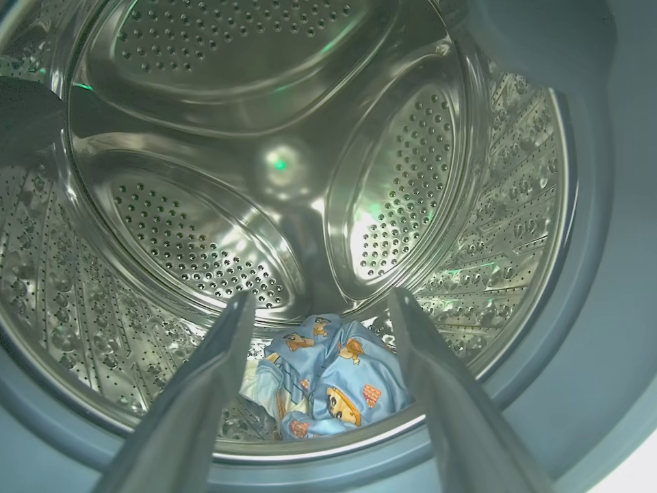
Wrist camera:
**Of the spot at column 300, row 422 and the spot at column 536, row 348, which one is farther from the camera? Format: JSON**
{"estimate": "spot at column 300, row 422"}

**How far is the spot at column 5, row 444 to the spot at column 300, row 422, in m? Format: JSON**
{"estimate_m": 0.184}

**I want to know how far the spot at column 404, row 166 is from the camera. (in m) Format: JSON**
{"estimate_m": 0.414}

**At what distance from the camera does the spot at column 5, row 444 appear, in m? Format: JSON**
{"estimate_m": 0.141}

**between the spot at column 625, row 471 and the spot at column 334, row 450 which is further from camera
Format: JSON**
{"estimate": "spot at column 334, row 450"}

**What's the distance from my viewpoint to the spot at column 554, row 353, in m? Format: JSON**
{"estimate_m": 0.181}

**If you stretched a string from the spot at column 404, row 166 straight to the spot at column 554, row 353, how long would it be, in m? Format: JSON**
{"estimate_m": 0.283}

